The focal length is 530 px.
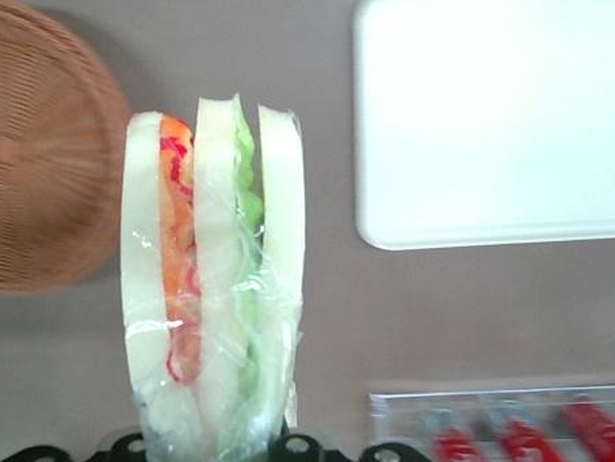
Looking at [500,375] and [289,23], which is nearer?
[289,23]

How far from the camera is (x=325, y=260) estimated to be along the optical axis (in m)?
0.59

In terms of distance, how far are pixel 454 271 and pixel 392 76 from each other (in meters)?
0.23

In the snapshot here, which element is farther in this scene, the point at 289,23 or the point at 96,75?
the point at 289,23

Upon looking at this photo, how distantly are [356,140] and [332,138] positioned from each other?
2.5 cm

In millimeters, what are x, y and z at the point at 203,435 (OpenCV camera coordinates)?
(-25, 48, 122)

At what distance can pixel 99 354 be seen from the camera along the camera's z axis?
24.24 inches

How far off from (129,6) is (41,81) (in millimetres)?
117

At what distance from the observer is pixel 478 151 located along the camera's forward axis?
1.850 feet

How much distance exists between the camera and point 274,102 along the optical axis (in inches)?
21.27

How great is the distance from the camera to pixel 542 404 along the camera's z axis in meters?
0.66

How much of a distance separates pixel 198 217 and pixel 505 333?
0.57 m

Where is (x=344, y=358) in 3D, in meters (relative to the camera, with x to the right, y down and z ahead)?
(0.043, 0.152, 0.632)

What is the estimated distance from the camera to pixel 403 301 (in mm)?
613

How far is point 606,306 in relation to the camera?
626 mm

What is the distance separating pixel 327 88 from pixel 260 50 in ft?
0.25

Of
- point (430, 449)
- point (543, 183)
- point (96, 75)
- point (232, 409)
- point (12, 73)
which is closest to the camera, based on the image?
point (232, 409)

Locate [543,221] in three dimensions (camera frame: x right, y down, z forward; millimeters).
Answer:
(255, -10, 591)

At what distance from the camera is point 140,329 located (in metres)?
0.13

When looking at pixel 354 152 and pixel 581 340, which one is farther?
pixel 581 340

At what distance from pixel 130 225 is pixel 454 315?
53.9 centimetres

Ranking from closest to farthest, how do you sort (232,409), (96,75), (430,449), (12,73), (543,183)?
(232,409), (96,75), (12,73), (543,183), (430,449)

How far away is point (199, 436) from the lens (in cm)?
12.1
